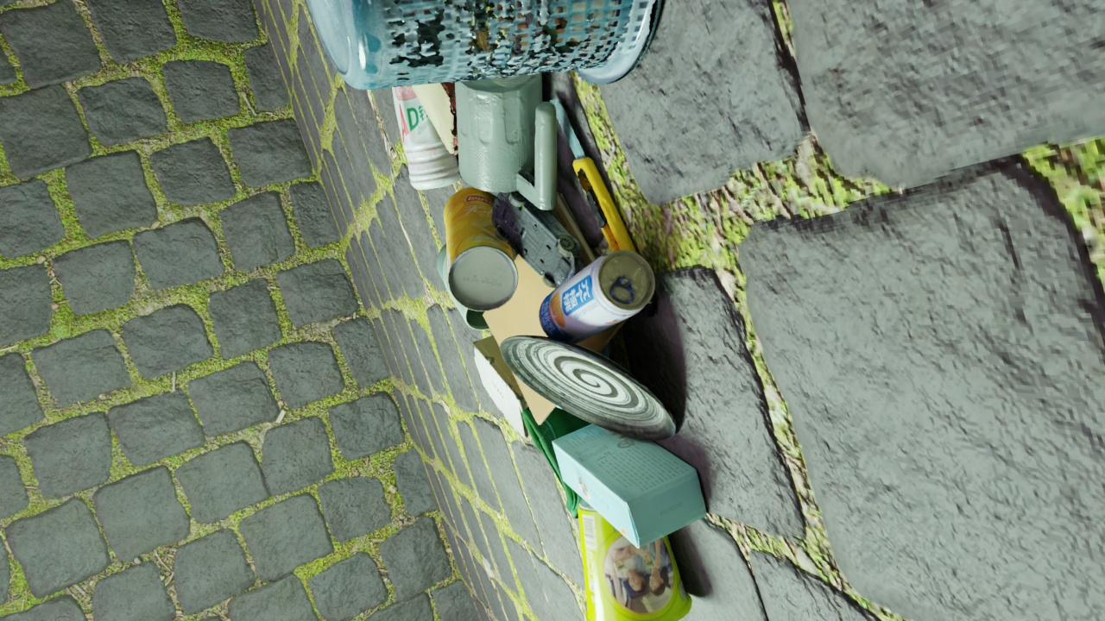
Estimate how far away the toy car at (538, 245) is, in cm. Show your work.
Endpoints: (496, 194), (575, 274)
True size: about 10.7 cm
Size in the image = sqrt((575 - 496)^2 + (274 - 194)^2) = 112 px
Focal length: about 790 px
Depth = focal length * true size / size in the image = 790 * 10.7 / 112 = 75.5 cm
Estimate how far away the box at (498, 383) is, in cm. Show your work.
Endpoints: (476, 340), (529, 441)
True size: about 15.2 cm
Size in the image = sqrt((529 - 476)^2 + (441 - 340)^2) = 114 px
Depth = focal length * true size / size in the image = 790 * 15.2 / 114 = 105.3 cm
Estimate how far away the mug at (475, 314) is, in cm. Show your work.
Endpoints: (476, 248), (476, 329)
True size: about 10.3 cm
Size in the image = 329 - 248 = 81 px
Depth = focal length * true size / size in the image = 790 * 10.3 / 81 = 100.5 cm
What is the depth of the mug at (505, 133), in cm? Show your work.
Endpoints: (537, 73), (537, 208)
True size: about 12.3 cm
Size in the image = 208 - 73 = 135 px
Depth = focal length * true size / size in the image = 790 * 12.3 / 135 = 72.0 cm
